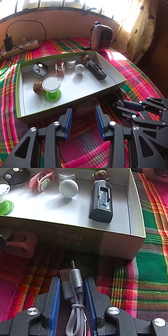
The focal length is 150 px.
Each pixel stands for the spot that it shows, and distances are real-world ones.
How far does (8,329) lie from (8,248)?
8.7 centimetres

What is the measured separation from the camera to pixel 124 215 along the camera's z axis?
0.613 feet

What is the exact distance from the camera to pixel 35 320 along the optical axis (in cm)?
7.4

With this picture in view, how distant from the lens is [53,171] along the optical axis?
0.211m

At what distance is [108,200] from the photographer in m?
0.172

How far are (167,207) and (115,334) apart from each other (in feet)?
0.717

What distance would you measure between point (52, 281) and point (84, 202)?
12.5cm

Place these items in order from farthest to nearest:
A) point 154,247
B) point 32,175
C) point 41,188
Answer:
point 32,175 > point 41,188 > point 154,247

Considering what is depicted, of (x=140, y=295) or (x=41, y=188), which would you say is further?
(x=41, y=188)

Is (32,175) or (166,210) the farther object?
(32,175)

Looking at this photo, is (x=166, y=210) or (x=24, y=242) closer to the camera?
(x=24, y=242)

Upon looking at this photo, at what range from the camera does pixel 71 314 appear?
0.362ft

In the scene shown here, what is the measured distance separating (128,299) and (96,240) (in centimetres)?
6.0

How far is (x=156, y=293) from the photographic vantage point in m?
0.130

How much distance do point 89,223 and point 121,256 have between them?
0.056 meters

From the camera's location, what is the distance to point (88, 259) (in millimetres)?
146

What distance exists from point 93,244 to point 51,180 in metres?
0.144

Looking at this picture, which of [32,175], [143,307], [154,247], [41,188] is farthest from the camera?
[32,175]

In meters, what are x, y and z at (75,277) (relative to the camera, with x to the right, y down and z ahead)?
(-0.006, 0.020, 0.118)

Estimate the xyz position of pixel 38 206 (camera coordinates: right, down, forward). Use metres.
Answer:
(-0.060, -0.060, 0.187)

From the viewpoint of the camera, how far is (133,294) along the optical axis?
0.129 metres

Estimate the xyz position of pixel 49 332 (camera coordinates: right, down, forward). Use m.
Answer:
(-0.017, 0.042, 0.069)

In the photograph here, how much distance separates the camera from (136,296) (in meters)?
0.128
